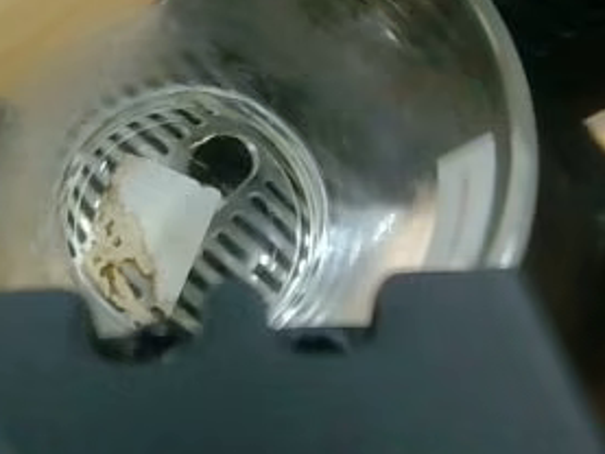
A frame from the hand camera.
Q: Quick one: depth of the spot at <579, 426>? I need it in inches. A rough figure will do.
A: 2 in
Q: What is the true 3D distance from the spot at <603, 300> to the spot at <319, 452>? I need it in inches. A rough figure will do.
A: 2 in
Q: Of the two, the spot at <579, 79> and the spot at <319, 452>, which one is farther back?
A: the spot at <579, 79>
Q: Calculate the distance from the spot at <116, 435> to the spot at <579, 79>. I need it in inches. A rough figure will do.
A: 3 in
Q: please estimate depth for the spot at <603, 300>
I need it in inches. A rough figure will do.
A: 3 in
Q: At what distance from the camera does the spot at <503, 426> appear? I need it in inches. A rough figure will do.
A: 2 in
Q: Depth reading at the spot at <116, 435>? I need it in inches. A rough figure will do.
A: 2 in
